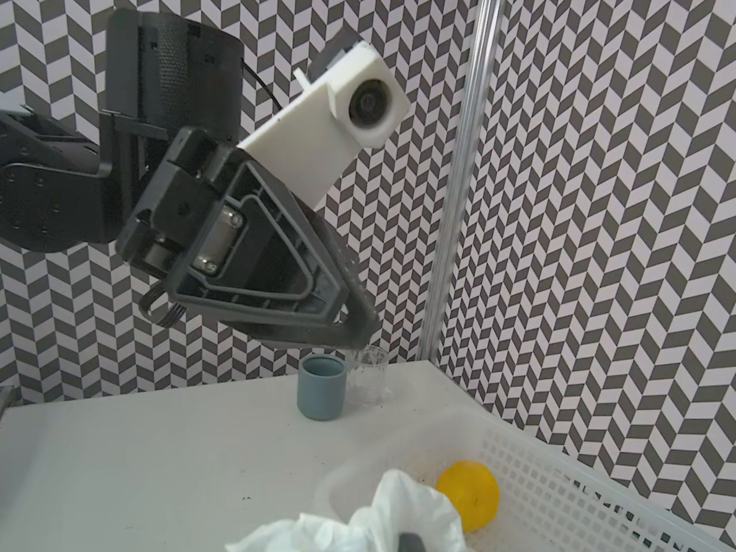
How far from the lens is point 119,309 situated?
1.997ft

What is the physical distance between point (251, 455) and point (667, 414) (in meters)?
0.511

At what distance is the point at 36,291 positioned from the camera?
55.4cm

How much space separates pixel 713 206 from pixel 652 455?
0.895 feet

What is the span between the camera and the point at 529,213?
2.215ft

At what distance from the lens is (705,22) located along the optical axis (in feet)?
1.571

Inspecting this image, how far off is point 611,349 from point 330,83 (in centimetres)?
51.6

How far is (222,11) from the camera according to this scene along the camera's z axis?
57.8cm

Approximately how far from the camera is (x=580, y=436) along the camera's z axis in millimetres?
581

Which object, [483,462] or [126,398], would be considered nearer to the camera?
[483,462]

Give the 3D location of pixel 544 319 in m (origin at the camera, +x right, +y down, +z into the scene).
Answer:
(0.268, 0.066, 0.644)

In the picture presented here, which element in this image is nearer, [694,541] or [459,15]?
[694,541]

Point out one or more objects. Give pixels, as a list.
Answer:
- round yellow-orange fruit [468, 501]

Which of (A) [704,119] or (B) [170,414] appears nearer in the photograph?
(A) [704,119]

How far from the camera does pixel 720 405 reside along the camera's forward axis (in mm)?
449

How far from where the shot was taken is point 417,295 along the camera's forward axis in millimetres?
861

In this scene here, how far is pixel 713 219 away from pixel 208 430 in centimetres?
65.3

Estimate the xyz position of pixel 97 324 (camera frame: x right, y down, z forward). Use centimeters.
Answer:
(-40.7, 7.1, 59.9)
